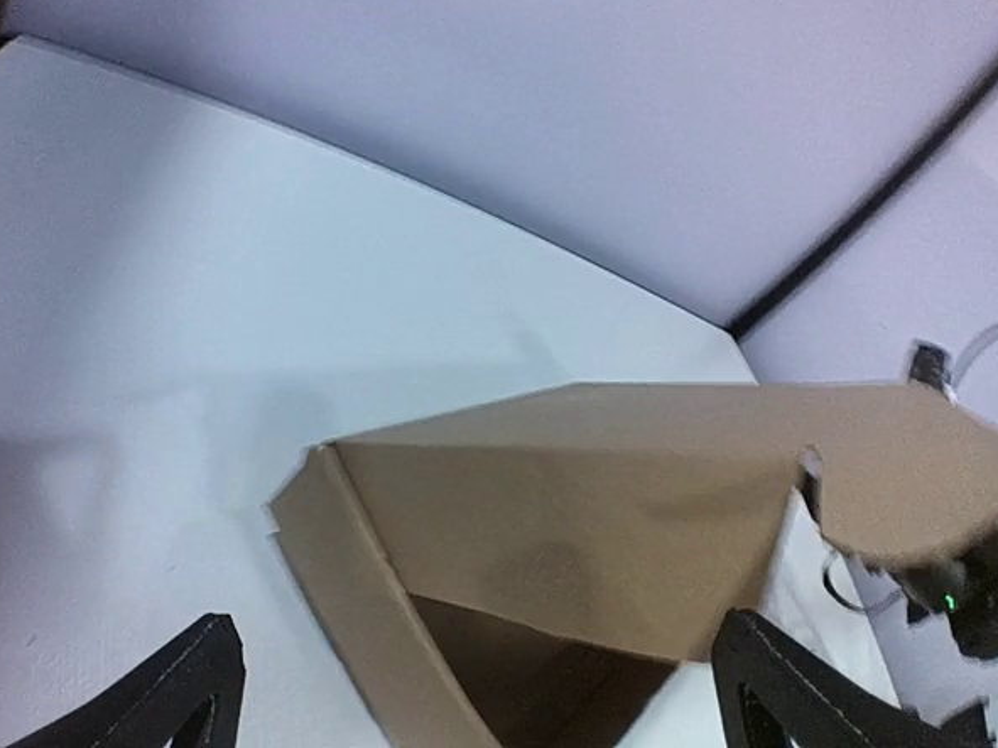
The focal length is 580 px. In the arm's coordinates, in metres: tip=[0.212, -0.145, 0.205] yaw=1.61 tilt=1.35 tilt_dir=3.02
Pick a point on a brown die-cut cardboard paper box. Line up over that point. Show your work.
Brown die-cut cardboard paper box: pixel (510, 563)
Going straight down, the gripper lands: below the picture
Error right in the picture ≈ 0.055 m
Error up in the picture ≈ 0.060 m
Picture right, in the arm's axes = (cos(yaw), sin(yaw)) = (cos(1.61), sin(1.61)) = (-0.039, 0.999)
Picture up, in the arm's axes = (-sin(yaw), cos(yaw)) = (-0.999, -0.039)
Move = error right × picture right + error up × picture up = 0.055 × (-0.039, 0.999) + 0.060 × (-0.999, -0.039) = (-0.062, 0.053) m
New position = tip + move = (0.212, -0.145) + (-0.062, 0.053) = (0.150, -0.092) m
Length of the move = √((-0.062)² + 0.053²) = 0.082 m
Lined up before moving (within 0.02 m)? 0.082 ≥ 0.02, so no
